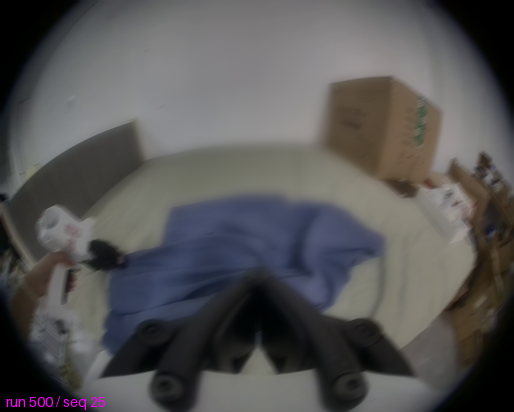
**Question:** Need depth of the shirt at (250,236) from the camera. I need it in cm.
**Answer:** It's 30.3 centimeters away.

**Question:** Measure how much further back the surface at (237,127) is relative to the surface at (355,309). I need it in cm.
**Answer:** That's about 80.1 centimeters.

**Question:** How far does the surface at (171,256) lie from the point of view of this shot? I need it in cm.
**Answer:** The depth is 25.8 centimeters.

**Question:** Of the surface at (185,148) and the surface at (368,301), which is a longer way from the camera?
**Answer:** Looks like the surface at (185,148).

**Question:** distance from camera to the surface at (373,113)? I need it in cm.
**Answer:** 48.8 centimeters, roughly.

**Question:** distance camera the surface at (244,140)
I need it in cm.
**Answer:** Somewhere near 104.0 centimeters.

